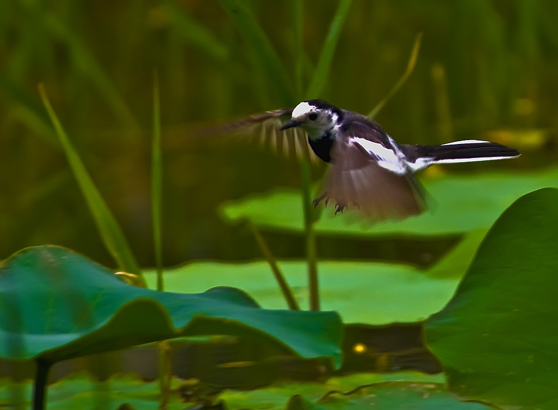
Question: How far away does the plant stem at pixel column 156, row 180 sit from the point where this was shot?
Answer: Roughly 38.5 inches

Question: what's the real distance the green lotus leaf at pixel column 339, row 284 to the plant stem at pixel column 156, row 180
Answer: Roughly 9.3 inches

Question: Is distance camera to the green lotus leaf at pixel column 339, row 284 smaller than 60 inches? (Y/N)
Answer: Y

